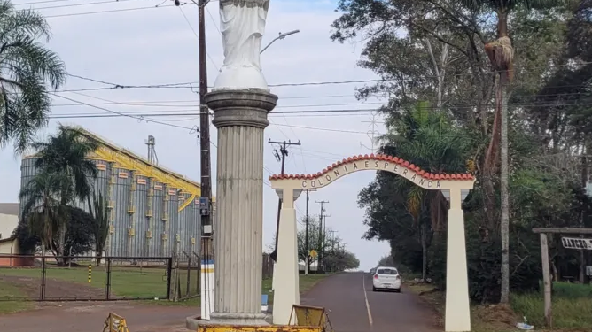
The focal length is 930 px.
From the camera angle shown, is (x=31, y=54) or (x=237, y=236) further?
(x=31, y=54)

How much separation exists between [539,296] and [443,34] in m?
16.1

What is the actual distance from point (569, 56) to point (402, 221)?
3027 centimetres

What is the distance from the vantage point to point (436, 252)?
4413 centimetres

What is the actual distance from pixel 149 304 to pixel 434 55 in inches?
809

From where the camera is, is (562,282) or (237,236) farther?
(562,282)

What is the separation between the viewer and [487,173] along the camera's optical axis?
30.4 m

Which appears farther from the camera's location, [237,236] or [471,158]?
[471,158]

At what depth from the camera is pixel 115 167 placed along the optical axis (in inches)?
3096

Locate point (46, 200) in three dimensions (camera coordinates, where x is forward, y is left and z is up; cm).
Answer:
(6055, 1626, -225)

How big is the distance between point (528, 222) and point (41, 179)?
3475cm

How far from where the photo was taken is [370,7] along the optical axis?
37.7 m

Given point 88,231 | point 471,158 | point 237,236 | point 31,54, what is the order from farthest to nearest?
1. point 88,231
2. point 471,158
3. point 31,54
4. point 237,236

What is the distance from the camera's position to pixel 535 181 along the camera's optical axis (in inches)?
1442

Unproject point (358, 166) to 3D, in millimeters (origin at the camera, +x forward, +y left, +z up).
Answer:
(25471, -1702, 6)

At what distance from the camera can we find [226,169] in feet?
51.1

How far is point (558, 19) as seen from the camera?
38738 mm

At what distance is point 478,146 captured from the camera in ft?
118

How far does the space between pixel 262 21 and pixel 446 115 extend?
88.7ft

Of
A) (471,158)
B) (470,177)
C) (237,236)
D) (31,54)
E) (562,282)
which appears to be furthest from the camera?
(562,282)

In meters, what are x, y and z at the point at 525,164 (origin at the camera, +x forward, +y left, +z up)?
(39.74, -9.74, 0.09)

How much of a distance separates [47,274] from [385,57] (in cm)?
2213

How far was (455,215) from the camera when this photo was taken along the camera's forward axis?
2478 cm
